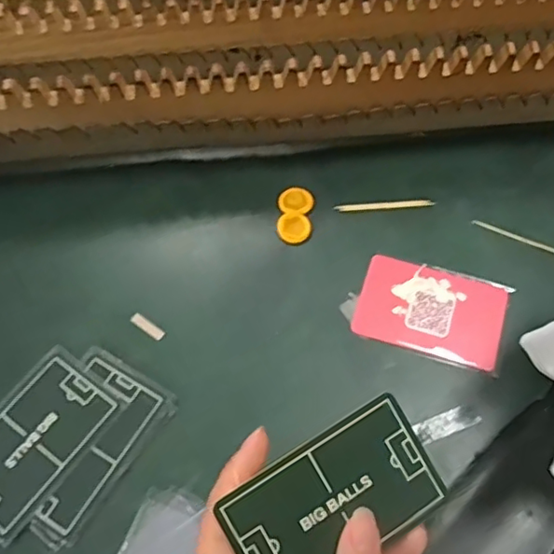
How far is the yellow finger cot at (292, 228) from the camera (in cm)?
38.0
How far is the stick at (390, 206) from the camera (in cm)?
39.3
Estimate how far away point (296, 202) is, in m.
0.39
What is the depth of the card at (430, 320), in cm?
36.0
